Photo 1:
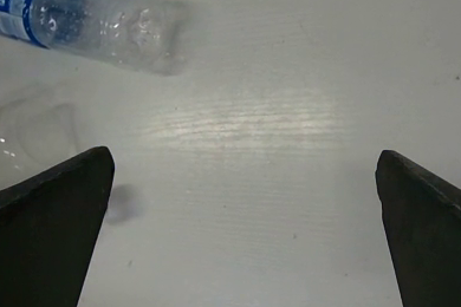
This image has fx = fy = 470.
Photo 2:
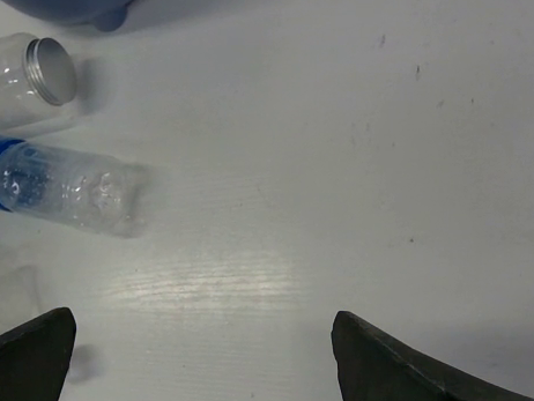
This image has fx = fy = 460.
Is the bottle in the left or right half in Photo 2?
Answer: left
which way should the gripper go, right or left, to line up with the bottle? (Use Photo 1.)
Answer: left
